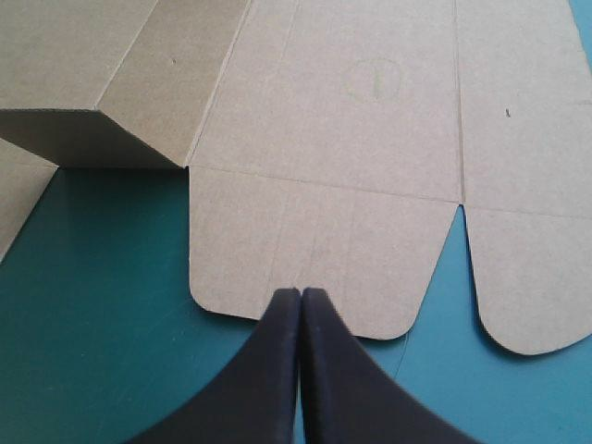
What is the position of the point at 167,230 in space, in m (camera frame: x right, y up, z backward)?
(-0.083, -0.020, -0.298)

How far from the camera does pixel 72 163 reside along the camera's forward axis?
0.321m

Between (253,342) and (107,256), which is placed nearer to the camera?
(253,342)

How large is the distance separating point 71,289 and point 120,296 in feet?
0.105

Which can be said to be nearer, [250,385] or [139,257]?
[250,385]

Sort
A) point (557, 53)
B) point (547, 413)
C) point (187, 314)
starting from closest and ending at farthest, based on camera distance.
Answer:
1. point (547, 413)
2. point (187, 314)
3. point (557, 53)

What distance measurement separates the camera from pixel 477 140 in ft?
1.070

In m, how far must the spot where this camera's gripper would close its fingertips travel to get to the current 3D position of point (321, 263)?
0.153

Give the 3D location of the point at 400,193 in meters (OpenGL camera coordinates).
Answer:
(0.070, 0.004, -0.302)

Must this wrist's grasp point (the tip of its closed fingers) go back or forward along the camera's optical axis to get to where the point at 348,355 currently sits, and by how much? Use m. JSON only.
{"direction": "back", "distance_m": 0.037}

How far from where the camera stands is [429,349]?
245 millimetres

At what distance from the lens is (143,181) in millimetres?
322

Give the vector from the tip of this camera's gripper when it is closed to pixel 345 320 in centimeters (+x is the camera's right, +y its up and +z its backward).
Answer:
(2.7, -3.4, -13.1)

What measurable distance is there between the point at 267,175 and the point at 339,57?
0.136 m

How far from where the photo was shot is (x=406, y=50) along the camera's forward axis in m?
0.387

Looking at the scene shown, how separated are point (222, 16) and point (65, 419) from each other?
1.133ft

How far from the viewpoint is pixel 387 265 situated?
10.71 inches

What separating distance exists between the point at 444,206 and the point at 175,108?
0.697 ft

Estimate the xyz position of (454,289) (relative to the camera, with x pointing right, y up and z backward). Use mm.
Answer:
(91, -51, -263)

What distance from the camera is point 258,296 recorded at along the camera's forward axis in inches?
10.41

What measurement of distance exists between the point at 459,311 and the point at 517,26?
27.5 cm

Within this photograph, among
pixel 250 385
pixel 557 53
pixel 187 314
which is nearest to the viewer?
pixel 250 385

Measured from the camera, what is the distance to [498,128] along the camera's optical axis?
1.088ft

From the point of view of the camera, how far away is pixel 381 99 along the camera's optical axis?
35.4 centimetres

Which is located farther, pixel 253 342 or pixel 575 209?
pixel 575 209

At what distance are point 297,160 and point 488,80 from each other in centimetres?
16.9

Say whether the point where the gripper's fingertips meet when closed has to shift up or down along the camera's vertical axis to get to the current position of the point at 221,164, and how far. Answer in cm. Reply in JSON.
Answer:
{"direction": "up", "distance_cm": 5.8}
